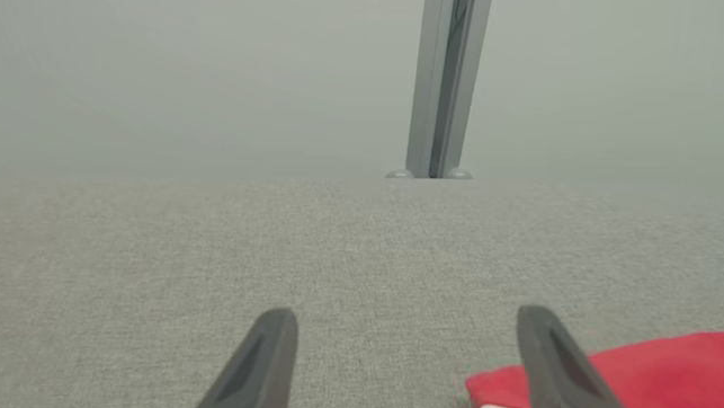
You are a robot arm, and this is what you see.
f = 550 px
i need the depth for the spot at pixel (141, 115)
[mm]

636

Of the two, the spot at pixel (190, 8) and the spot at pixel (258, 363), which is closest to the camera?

spot at pixel (258, 363)

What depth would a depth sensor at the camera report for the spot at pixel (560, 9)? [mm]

621

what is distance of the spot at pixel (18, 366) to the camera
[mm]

207

